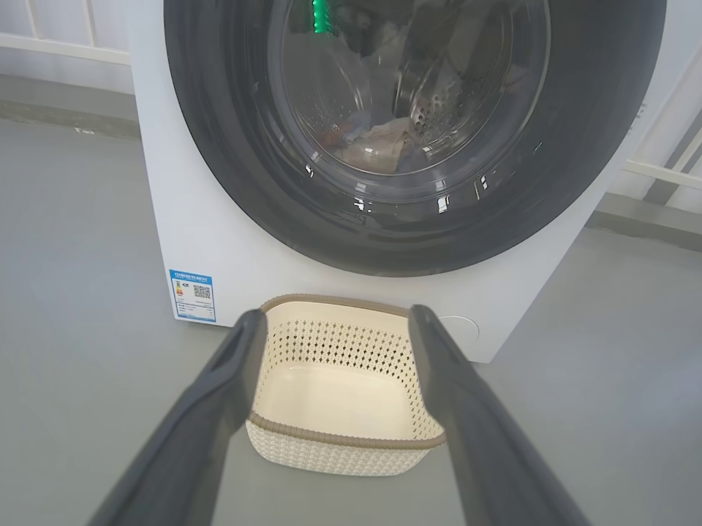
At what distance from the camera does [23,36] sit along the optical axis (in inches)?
38.77

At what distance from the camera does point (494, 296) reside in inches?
21.69

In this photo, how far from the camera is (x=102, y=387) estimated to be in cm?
49.8

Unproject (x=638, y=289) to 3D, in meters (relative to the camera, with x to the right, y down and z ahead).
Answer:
(0.800, 0.075, 0.992)

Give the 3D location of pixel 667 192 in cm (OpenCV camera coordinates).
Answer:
(121.3, -27.1, 134.6)

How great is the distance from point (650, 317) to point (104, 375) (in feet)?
3.86

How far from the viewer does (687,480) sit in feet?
1.78

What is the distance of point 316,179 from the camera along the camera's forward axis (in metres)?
0.44

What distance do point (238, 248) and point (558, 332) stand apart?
0.69 metres

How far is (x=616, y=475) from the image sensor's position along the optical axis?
1.742ft

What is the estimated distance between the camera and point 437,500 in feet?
1.52

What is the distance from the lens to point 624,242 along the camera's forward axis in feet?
4.02

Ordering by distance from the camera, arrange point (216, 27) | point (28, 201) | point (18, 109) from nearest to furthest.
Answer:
point (216, 27) → point (28, 201) → point (18, 109)

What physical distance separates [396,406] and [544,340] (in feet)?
1.26

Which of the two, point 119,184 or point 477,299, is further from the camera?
point 119,184

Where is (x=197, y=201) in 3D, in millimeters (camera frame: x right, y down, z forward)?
(-201, -79, 460)

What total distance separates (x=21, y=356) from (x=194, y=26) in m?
0.53

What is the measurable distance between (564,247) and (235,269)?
0.47 metres

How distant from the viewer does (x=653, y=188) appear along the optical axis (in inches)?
53.45

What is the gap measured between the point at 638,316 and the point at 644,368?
202mm

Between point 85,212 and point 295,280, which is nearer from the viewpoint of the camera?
point 295,280

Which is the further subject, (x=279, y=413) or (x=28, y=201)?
(x=28, y=201)

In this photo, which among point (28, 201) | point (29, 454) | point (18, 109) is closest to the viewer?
point (29, 454)
